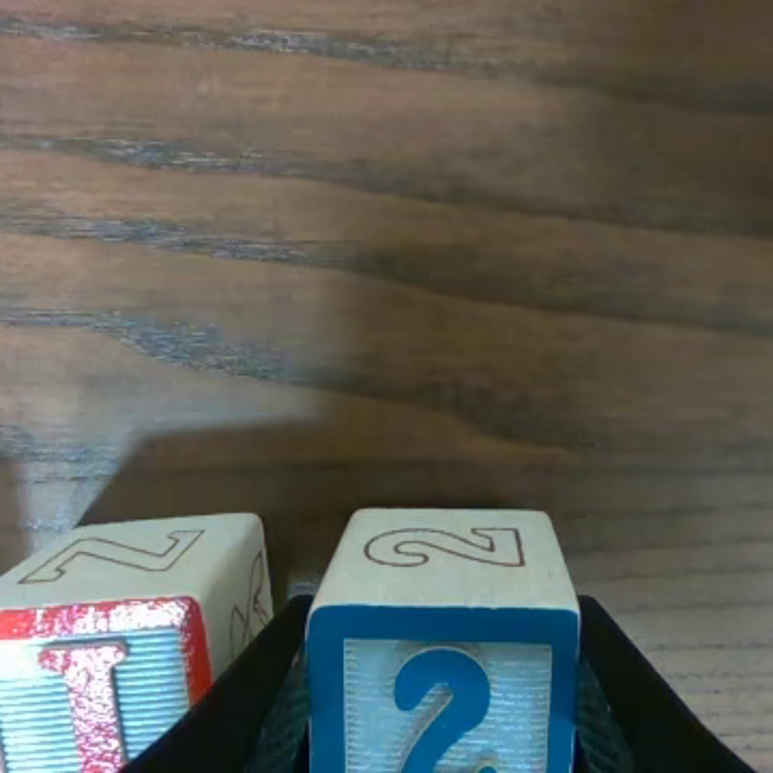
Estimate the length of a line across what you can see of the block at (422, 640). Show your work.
Physical size ~ 2.9 cm
Endpoints: (308, 640), (578, 640)
Apparent size = 578 - 308 = 270 px
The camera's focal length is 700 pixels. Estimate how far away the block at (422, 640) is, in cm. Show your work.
Depth = focal length * physical size / apparent size = 700 * 2.9 / 270 = 7.5 cm
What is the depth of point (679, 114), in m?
0.102
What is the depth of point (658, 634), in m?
0.112
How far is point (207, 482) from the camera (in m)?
0.107
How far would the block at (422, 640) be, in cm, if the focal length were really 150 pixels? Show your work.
Depth = focal length * physical size / apparent size = 150 * 2.9 / 270 = 1.6 cm
